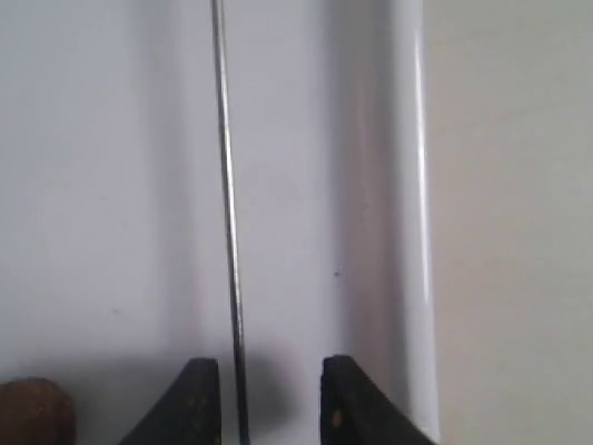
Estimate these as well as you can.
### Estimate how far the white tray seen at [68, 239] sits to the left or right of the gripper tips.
0.047 m left

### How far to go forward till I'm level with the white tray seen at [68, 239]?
around 0.020 m

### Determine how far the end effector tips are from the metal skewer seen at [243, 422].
around 0.017 m

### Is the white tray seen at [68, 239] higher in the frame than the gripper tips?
yes

